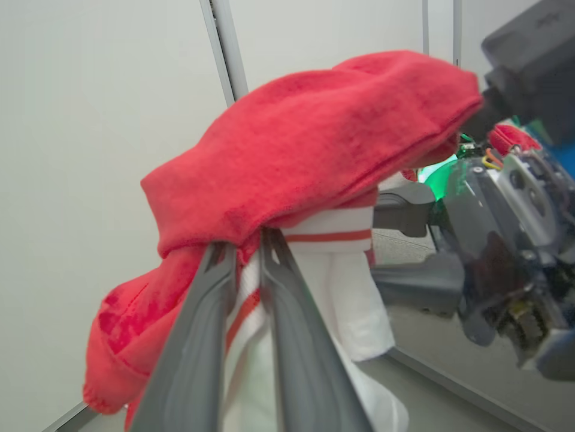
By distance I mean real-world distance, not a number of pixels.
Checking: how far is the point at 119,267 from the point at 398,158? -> 0.666 m
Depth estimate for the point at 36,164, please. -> 0.458 m
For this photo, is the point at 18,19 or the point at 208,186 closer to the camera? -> The point at 208,186
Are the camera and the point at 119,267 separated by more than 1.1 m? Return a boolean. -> False
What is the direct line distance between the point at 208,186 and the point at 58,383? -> 0.753 m
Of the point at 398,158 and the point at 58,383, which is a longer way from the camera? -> The point at 58,383
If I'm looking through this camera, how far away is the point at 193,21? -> 0.597 m
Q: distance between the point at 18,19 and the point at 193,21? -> 0.322 m
